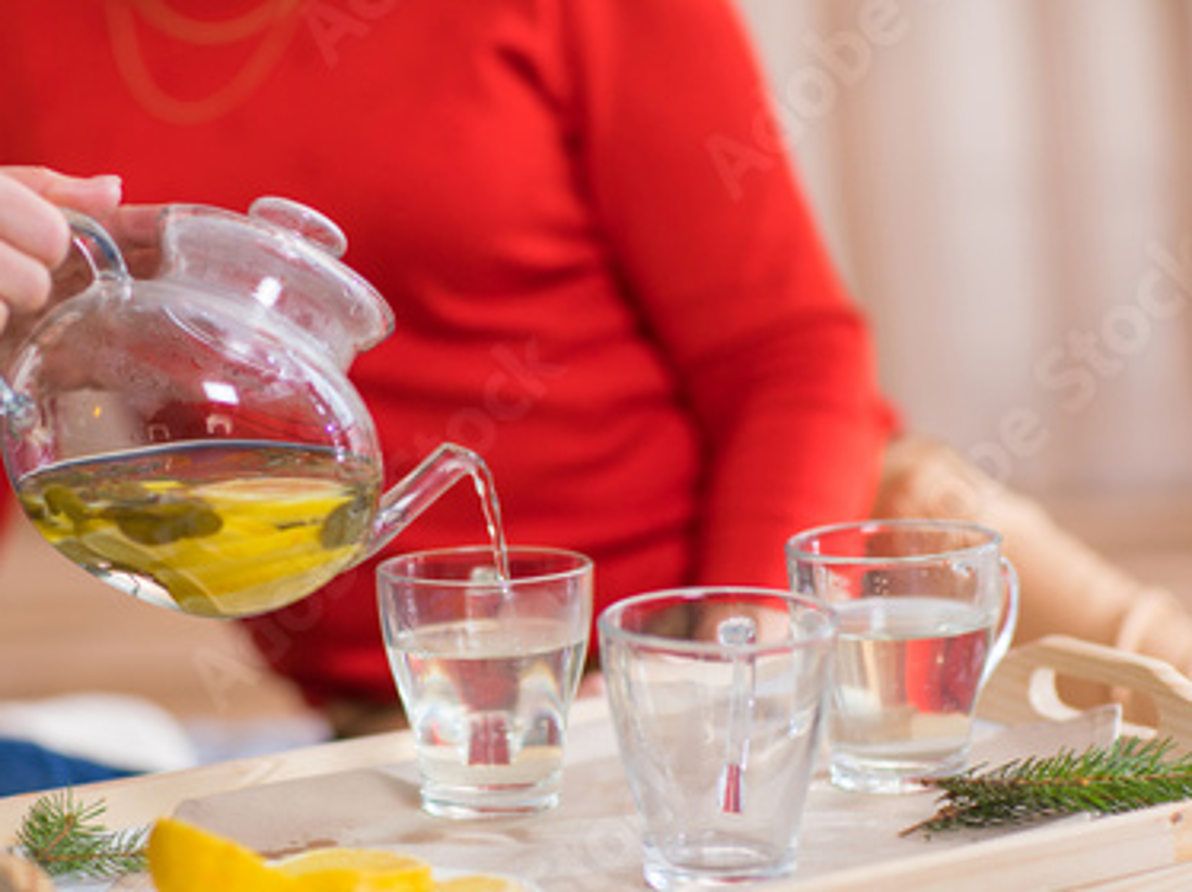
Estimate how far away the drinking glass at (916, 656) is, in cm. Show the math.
Endpoints: (897, 520), (897, 792)
Real size ≈ 9.8 cm
Size in the image = 792 - 520 = 272 px
Focal length ≈ 3380 px
Distance from the camera = focal length * real size / size in the image = 3380 * 9.8 / 272 = 121.8 cm
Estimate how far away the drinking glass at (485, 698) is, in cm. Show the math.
Endpoints: (485, 547), (485, 814)
Real size ≈ 9.6 cm
Size in the image = 814 - 547 = 267 px
Distance from the camera = focal length * real size / size in the image = 3380 * 9.6 / 267 = 121.5 cm
